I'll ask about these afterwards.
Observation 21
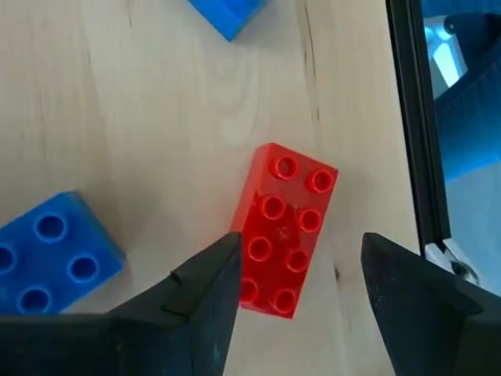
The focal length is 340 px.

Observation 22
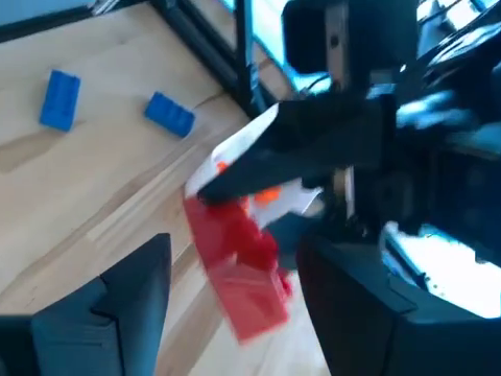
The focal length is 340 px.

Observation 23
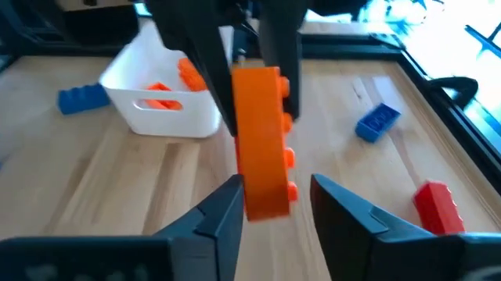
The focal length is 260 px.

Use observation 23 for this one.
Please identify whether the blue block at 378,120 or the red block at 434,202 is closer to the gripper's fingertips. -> red block
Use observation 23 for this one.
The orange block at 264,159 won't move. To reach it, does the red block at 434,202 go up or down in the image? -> up
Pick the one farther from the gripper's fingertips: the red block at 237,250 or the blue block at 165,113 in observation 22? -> blue block
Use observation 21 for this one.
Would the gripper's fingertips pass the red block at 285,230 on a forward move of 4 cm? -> Yes
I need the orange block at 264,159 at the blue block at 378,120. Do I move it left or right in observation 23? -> right
